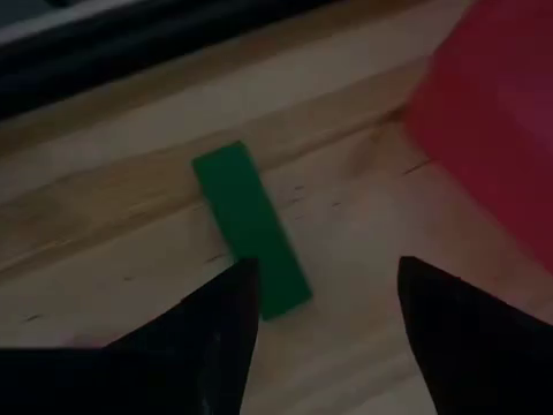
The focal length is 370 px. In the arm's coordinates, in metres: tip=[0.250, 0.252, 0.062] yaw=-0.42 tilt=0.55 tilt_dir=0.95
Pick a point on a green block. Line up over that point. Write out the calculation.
Green block: at (244, 213)
Where the gripper would land: (308, 278)
Error right in the picture ≈ -0.027 m
Error up in the picture ≈ 0.026 m
Picture right, in the arm's axes = (cos(yaw), sin(yaw)) = (cos(-0.42), sin(-0.42)) = (0.913, -0.408)
Picture up, in the arm's axes = (-sin(yaw), cos(yaw)) = (0.408, 0.913)
Move = error right × picture right + error up × picture up = -0.027 × (0.913, -0.408) + 0.026 × (0.408, 0.913) = (-0.014, 0.035) m
Goal = tip + move = (0.250, 0.252) + (-0.014, 0.035) = (0.236, 0.287) m
Distance to move = √((-0.014)² + 0.035²) = 0.038 m
Lined up to begin with (within 0.02 m)? 0.038 ≥ 0.02, so no
